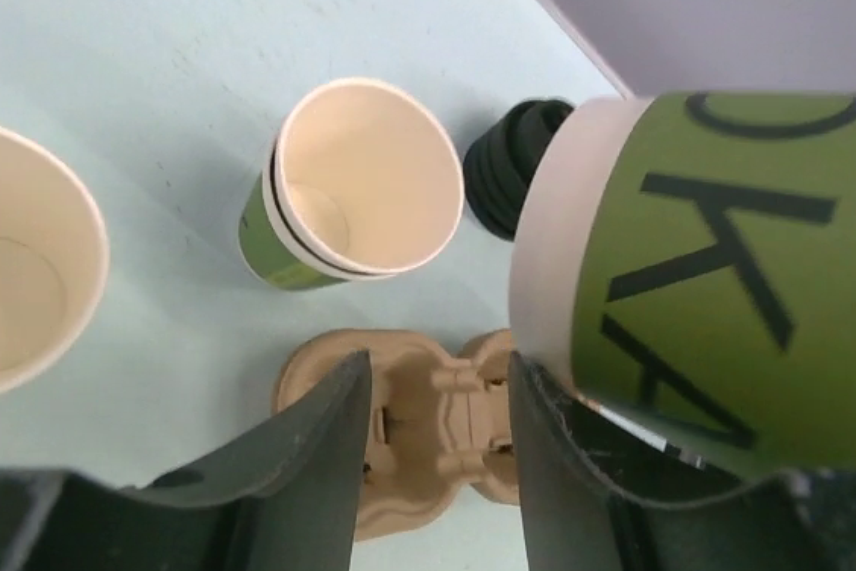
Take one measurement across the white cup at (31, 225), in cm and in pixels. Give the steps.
Physical size ≈ 7.4 cm
Edges: (31, 141), (31, 378)
Size in pixels = 378 - 141 = 237 px
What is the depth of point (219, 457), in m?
0.08
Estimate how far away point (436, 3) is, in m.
0.45
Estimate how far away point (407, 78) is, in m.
0.42
